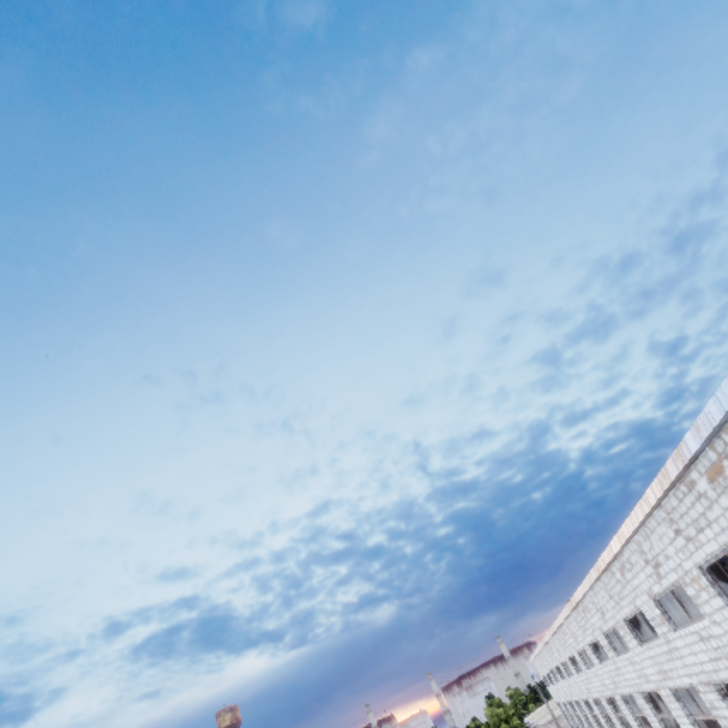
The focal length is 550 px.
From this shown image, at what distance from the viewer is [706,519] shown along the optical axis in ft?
38.2

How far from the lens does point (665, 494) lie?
12548mm

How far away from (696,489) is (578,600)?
15.4 metres

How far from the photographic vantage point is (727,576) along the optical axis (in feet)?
43.5

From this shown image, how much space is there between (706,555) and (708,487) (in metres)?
2.41

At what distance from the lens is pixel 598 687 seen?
98.5 feet

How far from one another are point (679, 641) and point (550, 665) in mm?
33188

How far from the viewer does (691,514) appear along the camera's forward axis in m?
12.2

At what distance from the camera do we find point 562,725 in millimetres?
66427

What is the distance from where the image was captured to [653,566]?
1539 cm

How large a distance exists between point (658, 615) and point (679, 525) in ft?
19.0

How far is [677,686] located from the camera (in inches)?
703

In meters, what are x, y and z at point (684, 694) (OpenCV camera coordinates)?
(11.65, 12.09, 19.18)

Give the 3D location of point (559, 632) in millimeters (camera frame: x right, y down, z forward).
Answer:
(12453, 17243, 33860)

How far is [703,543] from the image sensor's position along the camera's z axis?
40.1ft

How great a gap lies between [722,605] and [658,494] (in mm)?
3127

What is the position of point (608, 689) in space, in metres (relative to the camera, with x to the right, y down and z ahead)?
(12.89, 17.21, 27.79)
